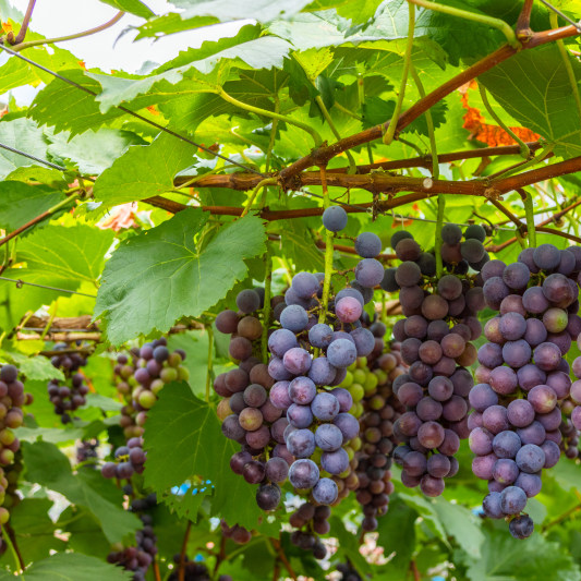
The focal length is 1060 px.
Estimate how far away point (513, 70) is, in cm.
74.6
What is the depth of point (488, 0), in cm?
72.9
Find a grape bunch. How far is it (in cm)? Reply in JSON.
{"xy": [523, 375], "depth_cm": 69.9}
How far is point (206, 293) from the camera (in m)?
0.722
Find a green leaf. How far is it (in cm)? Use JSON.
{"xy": [198, 65], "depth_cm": 68.4}
